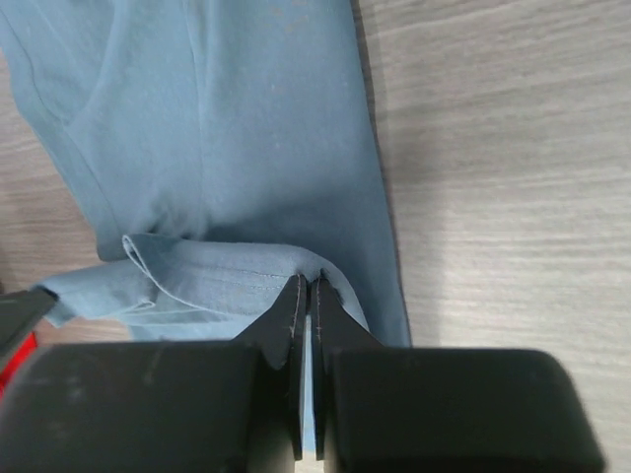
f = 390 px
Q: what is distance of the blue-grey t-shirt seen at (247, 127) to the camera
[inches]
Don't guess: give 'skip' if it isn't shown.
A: 8.1
